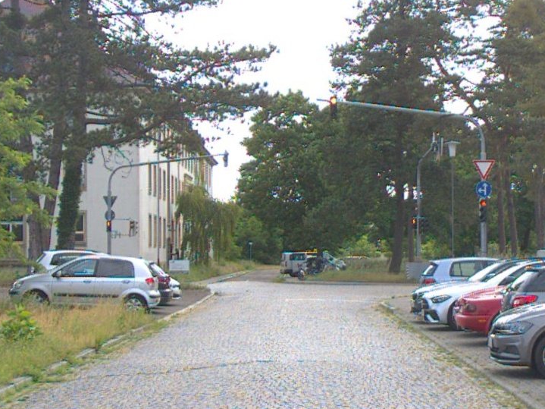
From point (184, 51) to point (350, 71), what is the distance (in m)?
19.0

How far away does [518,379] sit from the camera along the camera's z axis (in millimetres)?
15687

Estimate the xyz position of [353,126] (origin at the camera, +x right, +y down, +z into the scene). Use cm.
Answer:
(487, -444, 7311)

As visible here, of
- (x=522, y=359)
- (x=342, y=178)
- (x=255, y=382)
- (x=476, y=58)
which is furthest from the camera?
(x=342, y=178)

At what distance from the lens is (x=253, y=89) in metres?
50.1

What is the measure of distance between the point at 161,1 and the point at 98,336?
3620 centimetres

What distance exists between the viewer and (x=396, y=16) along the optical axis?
74745mm

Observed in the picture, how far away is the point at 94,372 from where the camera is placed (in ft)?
55.2

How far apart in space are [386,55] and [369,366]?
56833mm

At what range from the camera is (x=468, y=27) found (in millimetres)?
70536

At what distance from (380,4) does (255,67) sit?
2211cm

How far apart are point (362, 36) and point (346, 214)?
10.7m

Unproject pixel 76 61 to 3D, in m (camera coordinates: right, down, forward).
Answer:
(-8.64, -5.99, 54.80)

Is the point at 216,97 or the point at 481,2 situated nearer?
the point at 216,97

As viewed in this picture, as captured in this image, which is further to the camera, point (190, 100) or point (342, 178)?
point (342, 178)

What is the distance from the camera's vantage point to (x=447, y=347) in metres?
21.3

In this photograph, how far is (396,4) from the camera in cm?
7344

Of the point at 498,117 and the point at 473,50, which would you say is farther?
the point at 473,50

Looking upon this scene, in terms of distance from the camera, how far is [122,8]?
5461 centimetres

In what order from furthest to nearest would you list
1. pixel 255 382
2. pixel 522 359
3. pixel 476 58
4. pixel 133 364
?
pixel 476 58 → pixel 133 364 → pixel 522 359 → pixel 255 382

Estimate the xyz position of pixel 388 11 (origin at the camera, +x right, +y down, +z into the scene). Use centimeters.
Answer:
(726, -1141, 7650)

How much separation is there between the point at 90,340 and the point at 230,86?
34.4 meters

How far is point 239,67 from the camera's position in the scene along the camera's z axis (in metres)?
53.8
